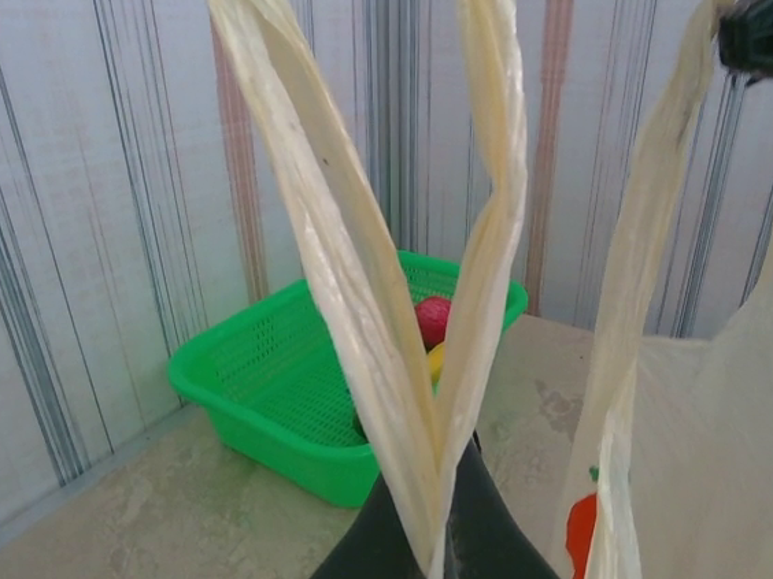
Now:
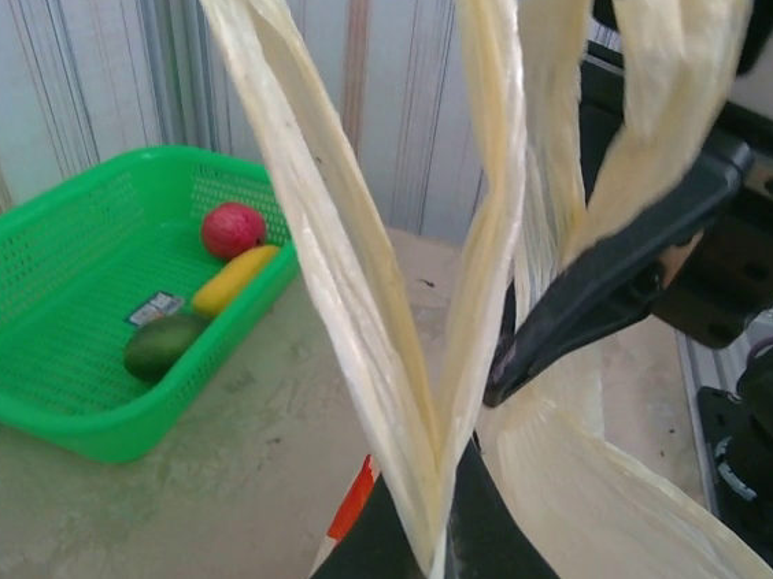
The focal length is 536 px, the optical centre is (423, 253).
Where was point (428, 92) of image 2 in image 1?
[611, 200]
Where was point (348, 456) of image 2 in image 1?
[551, 530]
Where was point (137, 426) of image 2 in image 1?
[372, 468]
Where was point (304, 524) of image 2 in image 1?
out of view
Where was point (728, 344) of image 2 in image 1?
out of view
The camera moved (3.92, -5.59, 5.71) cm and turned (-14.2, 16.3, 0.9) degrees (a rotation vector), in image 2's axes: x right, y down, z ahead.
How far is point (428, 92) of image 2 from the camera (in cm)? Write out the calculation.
In image 1: (611, 200)
Lens distortion: small
Corrected for the turn = (611, 200) rotated by (14.2, -16.3, -0.9) degrees = (455, 64)
Shift in y = 64 - 92 = -28 px
Pixels from centre = 64 - 253 = -189 px
Depth = (focal length * move down - pixels from centre * move ahead) / shift = (536 * (-5.59) - (-189) * 5.71) / (-28) = (-2996.24 - (-1079.19)) / (-28) = -1917.05 / (-28) = 68.5 cm
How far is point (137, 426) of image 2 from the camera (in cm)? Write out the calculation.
In image 1: (372, 468)
Lens distortion: small
Corrected for the turn = (372, 468) rotated by (14.2, -16.3, -0.9) degrees = (220, 335)
Shift in y = 335 - 426 = -91 px
Pixels from centre = 335 - 253 = 82 px
Depth = (focal length * move down - pixels from centre * move ahead) / shift = (536 * (-5.59) - 82 * 5.71) / (-91) = (-2996.24 - 468.22) / (-91) = -3464.46 / (-91) = 38.1 cm
